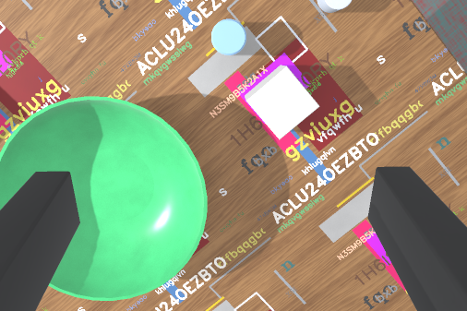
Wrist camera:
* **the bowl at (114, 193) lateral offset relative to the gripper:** 112 millimeters left
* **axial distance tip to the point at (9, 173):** 230 millimeters
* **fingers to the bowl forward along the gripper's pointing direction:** 257 millimeters
